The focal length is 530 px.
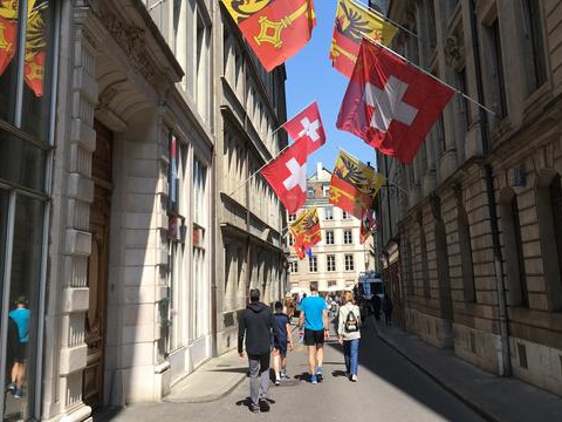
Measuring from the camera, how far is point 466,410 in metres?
8.96

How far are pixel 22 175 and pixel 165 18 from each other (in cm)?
734

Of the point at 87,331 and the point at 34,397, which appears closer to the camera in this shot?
the point at 34,397

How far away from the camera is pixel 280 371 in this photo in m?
12.5

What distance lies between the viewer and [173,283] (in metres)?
13.2

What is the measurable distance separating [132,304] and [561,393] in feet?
26.9

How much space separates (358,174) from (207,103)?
8915 mm

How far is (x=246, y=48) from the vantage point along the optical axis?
85.2 ft

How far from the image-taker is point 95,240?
10204 mm

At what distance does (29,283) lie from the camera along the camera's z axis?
253 inches

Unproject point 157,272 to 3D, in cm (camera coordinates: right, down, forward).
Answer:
(-246, 123, 1080)

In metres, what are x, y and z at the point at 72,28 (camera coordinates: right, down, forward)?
(-2.79, -2.44, 7.32)

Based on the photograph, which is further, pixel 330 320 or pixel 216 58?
pixel 330 320

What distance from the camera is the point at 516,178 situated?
10893 mm

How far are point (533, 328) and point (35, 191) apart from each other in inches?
379

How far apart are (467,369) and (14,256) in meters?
11.1

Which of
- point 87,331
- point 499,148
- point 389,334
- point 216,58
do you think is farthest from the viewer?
point 389,334

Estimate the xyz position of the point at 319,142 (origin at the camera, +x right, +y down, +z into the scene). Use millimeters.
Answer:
(1298, -2321, 17970)

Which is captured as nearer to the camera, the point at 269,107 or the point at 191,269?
the point at 191,269

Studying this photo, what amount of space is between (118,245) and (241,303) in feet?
42.4

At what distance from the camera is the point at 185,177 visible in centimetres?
1471

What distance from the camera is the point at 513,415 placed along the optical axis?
8.16 metres

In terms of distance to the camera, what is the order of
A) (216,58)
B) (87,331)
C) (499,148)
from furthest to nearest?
(216,58) > (499,148) > (87,331)
